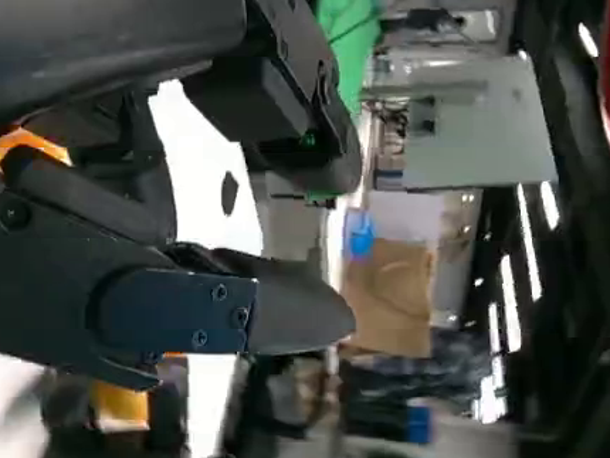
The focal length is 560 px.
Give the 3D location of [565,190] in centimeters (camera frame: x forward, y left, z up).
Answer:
(406.4, -181.6, 27.5)

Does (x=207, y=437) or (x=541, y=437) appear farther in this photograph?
(x=541, y=437)

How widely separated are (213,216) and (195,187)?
0.248 ft

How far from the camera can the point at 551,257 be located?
13.803ft

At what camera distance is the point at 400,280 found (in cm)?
137.3

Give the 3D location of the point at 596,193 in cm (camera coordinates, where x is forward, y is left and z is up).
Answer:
(360.2, -179.7, 22.6)

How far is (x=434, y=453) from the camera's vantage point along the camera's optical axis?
4.417 metres

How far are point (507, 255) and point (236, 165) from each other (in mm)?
4243

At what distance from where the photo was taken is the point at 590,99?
3.716 m

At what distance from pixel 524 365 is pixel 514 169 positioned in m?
4.027

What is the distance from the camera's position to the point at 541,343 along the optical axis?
4417mm

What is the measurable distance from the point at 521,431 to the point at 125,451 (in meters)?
4.530

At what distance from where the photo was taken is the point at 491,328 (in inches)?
184.21

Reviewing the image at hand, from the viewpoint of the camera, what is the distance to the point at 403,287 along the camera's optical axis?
1.372 metres

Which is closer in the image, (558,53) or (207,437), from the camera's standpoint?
(207,437)

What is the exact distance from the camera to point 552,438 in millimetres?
4270

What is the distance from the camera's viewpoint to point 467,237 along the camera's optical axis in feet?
15.209

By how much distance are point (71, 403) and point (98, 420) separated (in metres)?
0.023

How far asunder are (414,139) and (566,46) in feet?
11.357

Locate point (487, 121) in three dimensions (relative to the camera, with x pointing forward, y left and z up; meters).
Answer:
(1.059, -0.337, 0.202)
